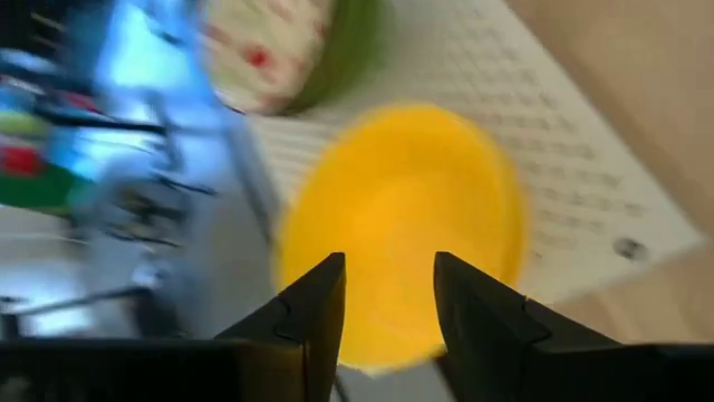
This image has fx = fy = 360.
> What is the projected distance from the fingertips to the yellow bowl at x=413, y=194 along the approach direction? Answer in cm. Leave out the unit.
9.7
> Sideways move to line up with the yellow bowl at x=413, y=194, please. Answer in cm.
right by 1.9
